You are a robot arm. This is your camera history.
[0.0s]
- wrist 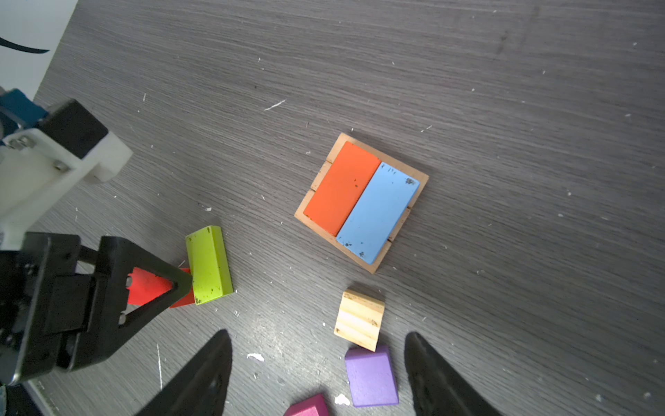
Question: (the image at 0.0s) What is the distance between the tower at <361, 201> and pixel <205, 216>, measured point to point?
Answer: Close to 16.0 centimeters.

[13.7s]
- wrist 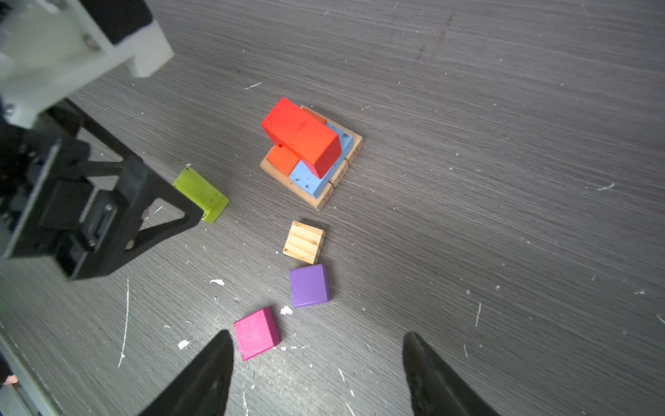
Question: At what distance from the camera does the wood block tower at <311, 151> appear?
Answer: 17.5 centimeters or so.

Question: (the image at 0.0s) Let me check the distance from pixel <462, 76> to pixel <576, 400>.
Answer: Just about 20.8 centimeters.

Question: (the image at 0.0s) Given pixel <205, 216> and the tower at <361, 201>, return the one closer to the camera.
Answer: The tower at <361, 201> is the nearer one.

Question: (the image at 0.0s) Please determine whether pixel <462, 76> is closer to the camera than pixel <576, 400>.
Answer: nope

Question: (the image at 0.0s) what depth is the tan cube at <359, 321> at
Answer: About 16.1 centimeters.

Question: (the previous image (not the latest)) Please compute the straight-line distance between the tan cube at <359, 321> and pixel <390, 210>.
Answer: Approximately 7.5 centimeters.

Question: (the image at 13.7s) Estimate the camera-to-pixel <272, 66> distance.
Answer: It's roughly 28.4 centimeters from the lens.

